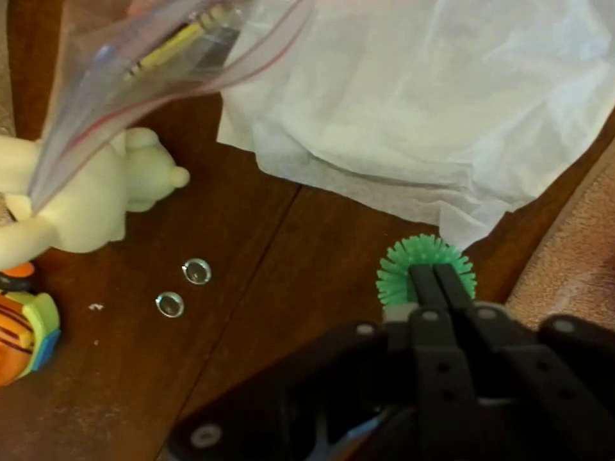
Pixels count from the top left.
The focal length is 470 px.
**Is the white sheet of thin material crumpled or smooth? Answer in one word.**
Crumpled

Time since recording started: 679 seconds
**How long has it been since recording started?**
679 seconds

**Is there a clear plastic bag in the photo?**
Yes, there is a clear plastic bag at the top left.

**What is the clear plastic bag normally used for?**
Holding and storing small items

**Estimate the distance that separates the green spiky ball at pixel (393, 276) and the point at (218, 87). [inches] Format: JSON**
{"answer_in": 6.3}

